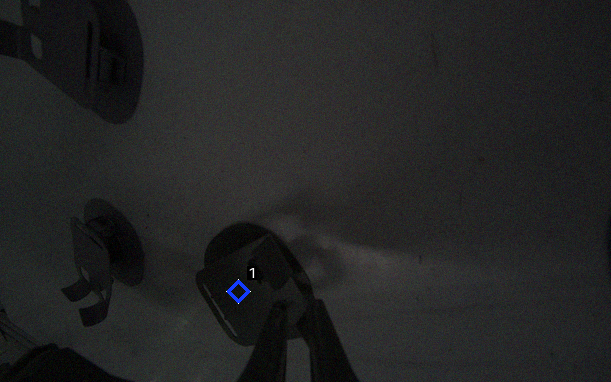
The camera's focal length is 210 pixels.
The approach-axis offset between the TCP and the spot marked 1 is 2.6 cm.
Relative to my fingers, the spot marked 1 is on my left.
